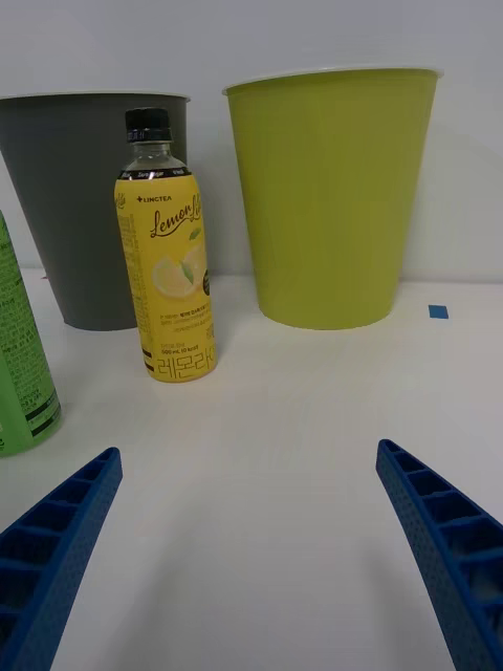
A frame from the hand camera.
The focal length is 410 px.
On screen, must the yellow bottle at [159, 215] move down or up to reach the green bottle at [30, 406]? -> down
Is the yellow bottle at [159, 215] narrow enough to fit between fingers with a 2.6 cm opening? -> nope
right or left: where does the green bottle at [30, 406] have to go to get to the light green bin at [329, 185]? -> right
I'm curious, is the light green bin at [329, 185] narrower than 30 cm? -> yep
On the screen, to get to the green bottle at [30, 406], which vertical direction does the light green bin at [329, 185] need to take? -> down
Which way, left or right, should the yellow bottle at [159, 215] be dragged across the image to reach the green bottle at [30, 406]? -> left
